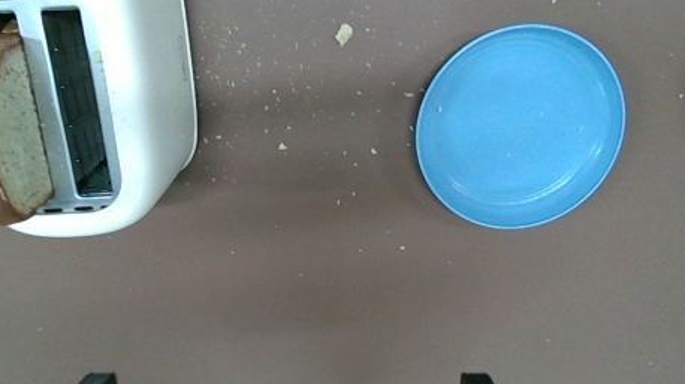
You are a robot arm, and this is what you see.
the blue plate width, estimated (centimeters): 19.6
